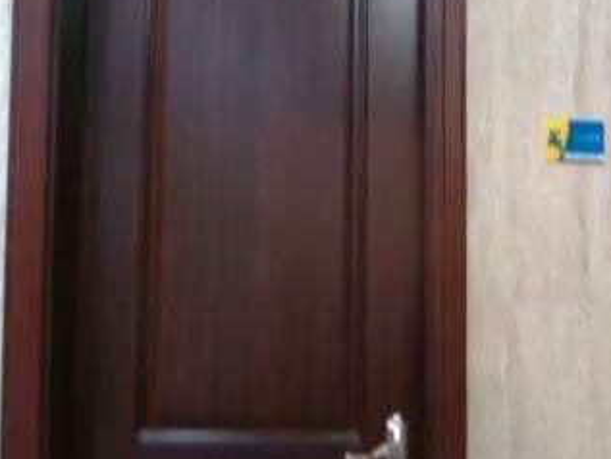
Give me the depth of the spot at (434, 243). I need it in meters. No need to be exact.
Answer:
1.04 meters
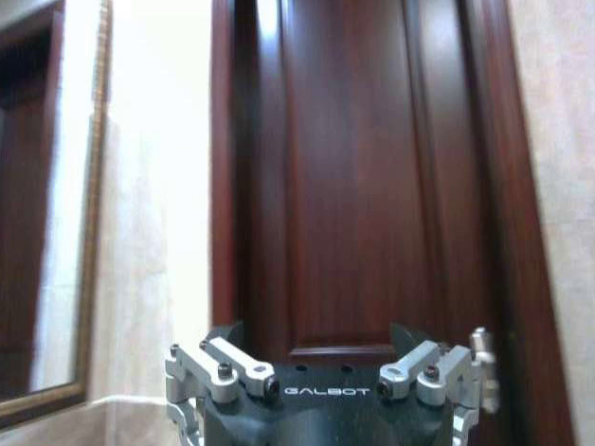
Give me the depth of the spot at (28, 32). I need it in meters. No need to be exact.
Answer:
1.14 meters
